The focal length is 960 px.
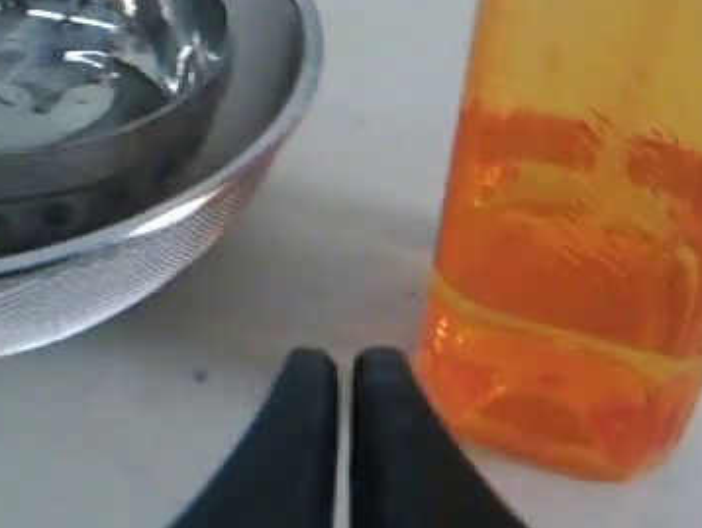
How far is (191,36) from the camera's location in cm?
31.7

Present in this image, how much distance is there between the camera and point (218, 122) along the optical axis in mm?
289

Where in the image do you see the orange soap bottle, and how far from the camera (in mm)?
(659, 120), 191 mm

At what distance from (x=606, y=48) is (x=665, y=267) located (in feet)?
0.183

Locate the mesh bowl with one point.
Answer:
(75, 301)

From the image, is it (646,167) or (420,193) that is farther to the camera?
(420,193)

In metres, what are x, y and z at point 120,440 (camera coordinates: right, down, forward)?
(-0.062, 0.047, 0.267)

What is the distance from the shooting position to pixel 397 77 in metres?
0.403

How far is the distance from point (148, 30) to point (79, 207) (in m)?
0.090

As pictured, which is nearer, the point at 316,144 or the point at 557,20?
the point at 557,20

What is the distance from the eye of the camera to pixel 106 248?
22.3 cm

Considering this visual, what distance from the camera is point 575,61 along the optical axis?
0.615 feet

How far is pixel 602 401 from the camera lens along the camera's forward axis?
24.7cm

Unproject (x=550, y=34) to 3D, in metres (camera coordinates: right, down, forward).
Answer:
(0.039, -0.045, 0.185)

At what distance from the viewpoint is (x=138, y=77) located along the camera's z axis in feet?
1.070

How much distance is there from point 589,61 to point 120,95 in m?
0.187

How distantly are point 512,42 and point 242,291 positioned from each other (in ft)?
0.483

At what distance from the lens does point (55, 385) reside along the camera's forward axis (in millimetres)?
280

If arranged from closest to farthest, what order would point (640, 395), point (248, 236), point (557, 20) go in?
1. point (557, 20)
2. point (640, 395)
3. point (248, 236)
